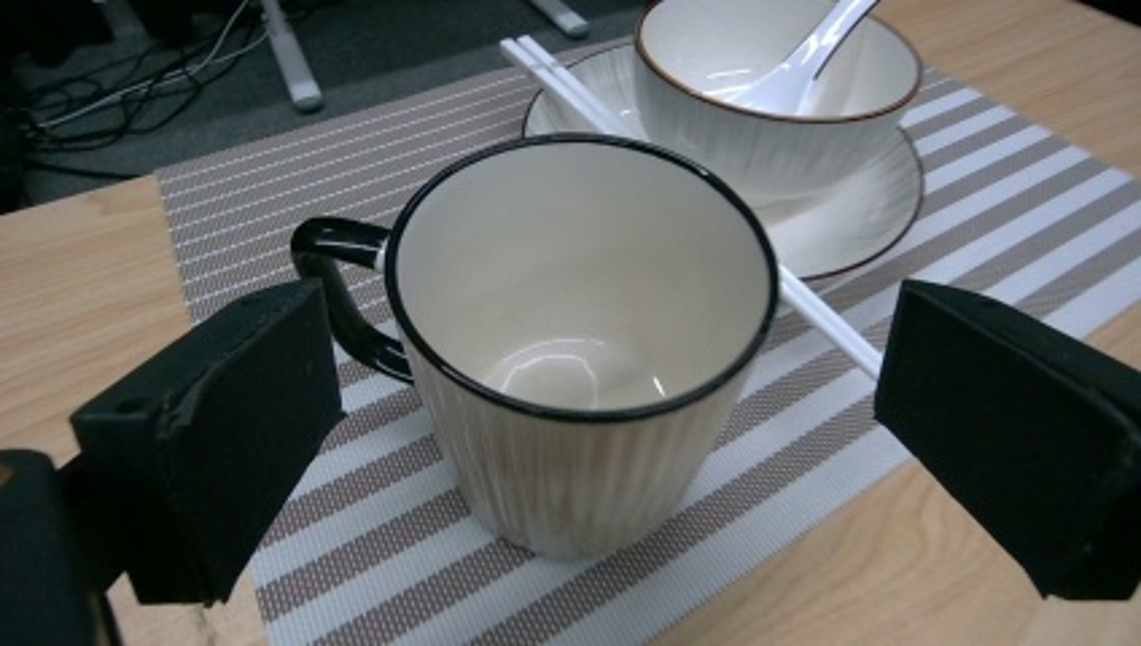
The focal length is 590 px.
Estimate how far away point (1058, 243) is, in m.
0.287
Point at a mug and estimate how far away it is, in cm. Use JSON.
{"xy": [571, 257], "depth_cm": 19.6}
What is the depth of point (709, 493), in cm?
20.3
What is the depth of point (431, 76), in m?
1.388
